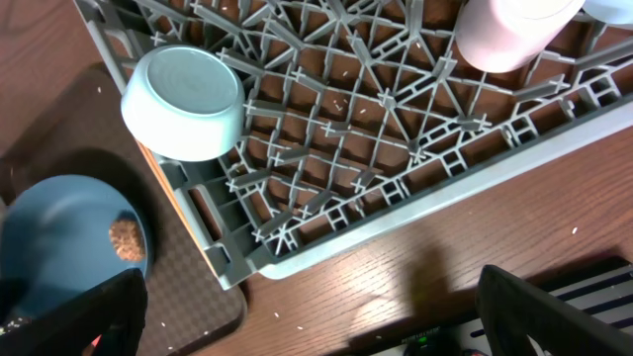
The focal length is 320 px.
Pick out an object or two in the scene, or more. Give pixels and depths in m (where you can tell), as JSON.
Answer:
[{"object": "pinkish cup", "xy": [504, 29], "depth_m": 0.216}, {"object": "light blue cup", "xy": [612, 8]}]

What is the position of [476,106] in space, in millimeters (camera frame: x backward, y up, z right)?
(-307, 67, 156)

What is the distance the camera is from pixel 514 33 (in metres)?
0.216

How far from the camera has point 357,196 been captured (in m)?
0.345

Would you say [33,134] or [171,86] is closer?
[171,86]

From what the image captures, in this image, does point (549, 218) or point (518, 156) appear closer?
point (518, 156)

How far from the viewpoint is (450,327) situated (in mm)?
330

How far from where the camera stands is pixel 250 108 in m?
0.299

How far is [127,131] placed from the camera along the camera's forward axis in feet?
1.432

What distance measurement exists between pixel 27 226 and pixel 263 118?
393 millimetres

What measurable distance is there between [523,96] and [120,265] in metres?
0.533

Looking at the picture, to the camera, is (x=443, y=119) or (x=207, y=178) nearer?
(x=443, y=119)

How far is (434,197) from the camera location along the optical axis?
315mm

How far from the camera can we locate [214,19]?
12.49 inches

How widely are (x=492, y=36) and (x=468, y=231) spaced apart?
7.68 inches

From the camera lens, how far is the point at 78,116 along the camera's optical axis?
1.500 ft

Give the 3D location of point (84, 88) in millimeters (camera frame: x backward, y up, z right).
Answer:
(-446, 123, -321)

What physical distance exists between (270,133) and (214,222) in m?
0.118
